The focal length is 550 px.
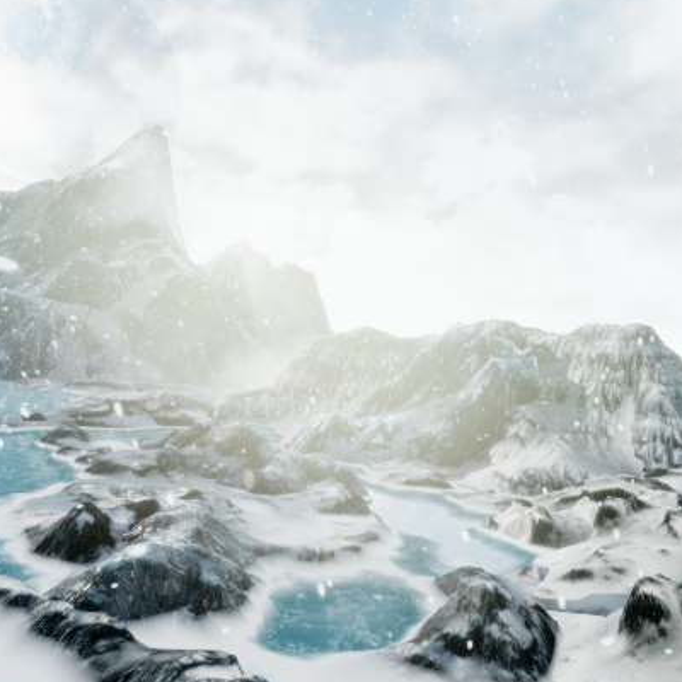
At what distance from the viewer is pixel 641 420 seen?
60.5ft

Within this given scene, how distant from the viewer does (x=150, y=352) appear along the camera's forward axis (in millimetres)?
44299

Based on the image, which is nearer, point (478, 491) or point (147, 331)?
point (478, 491)

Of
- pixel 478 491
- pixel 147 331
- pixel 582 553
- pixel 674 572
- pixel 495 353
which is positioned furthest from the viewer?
pixel 147 331

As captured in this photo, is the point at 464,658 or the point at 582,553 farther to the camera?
the point at 582,553

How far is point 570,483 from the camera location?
51.0 ft

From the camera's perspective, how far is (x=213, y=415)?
25654 mm

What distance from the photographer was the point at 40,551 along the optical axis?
7191 millimetres

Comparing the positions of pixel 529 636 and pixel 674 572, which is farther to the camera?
pixel 674 572

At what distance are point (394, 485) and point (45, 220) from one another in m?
59.2

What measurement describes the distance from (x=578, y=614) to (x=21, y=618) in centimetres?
639

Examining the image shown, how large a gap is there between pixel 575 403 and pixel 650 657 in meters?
15.5

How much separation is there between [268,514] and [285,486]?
1.62m

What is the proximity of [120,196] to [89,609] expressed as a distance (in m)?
66.9

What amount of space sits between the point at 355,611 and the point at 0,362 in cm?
3559

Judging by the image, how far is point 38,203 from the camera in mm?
63920

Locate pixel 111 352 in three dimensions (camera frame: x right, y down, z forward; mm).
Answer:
(-17710, 663, 41962)

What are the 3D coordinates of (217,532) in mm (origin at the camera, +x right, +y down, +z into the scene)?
(-1758, 2634, 8116)

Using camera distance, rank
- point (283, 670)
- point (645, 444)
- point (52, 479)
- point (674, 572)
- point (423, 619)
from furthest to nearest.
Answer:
point (645, 444) → point (52, 479) → point (674, 572) → point (423, 619) → point (283, 670)

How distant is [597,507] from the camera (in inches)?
431

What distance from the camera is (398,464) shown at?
55.1 ft

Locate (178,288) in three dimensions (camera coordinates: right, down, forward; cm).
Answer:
(-1498, -495, 4934)

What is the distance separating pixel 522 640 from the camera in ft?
19.6
